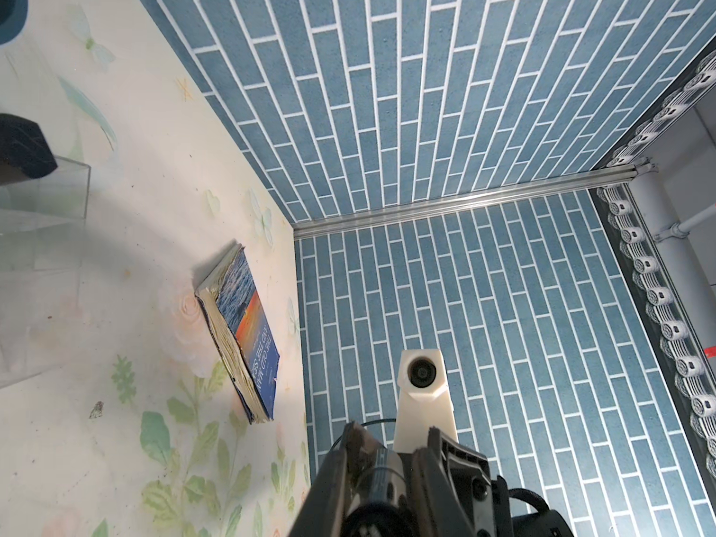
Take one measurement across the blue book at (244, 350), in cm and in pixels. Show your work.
True span ≈ 22.6 cm
Opposite edges: (216, 265), (268, 421)
Span in pixels = √((268 − 216)² + (421 − 265)²) = 164 px
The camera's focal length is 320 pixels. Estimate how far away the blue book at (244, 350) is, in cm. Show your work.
Depth = focal length × true span / span in pixels = 320 × 22.6 / 164 = 44.1 cm
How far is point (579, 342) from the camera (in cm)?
77.4
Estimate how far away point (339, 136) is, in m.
0.604
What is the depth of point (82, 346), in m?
0.225
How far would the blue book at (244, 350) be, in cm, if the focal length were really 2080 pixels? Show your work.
Depth = focal length × true span / span in pixels = 2080 × 22.6 / 164 = 286.6 cm
